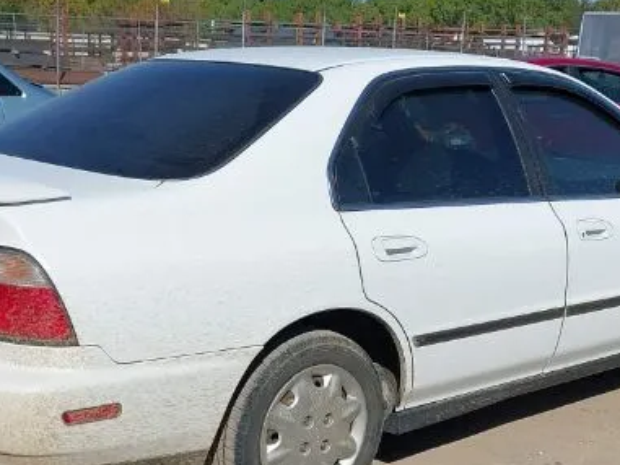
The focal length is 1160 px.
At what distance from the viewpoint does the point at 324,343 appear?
3.78 metres

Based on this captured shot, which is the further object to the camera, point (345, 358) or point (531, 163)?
point (531, 163)

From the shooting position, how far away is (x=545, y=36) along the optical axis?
4148 centimetres

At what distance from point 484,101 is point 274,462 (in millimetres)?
1698

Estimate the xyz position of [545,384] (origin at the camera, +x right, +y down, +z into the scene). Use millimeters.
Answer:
(966, 622, 4703)

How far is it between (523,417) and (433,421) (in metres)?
0.98

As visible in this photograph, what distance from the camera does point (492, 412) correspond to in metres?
5.15

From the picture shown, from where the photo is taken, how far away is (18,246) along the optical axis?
3.18 m

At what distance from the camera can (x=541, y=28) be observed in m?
47.5

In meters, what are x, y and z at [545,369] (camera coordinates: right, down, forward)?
(0.95, 0.55, 4.63)

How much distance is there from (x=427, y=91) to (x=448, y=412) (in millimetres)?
1199

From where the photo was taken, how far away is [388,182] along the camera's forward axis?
407 centimetres

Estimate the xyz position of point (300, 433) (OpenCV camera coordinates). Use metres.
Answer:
(-0.03, 0.66, 3.78)

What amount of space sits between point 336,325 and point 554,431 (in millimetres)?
1511

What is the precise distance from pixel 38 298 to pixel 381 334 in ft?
4.32

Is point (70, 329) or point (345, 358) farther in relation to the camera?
point (345, 358)

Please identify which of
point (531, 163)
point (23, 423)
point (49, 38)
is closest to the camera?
point (23, 423)

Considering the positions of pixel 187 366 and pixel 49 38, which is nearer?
pixel 187 366

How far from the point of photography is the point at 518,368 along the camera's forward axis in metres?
4.49

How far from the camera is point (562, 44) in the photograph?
4063cm

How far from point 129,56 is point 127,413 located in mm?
27688

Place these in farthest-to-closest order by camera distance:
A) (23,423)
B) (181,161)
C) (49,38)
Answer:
(49,38) → (181,161) → (23,423)

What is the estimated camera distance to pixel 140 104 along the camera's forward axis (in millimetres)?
4288
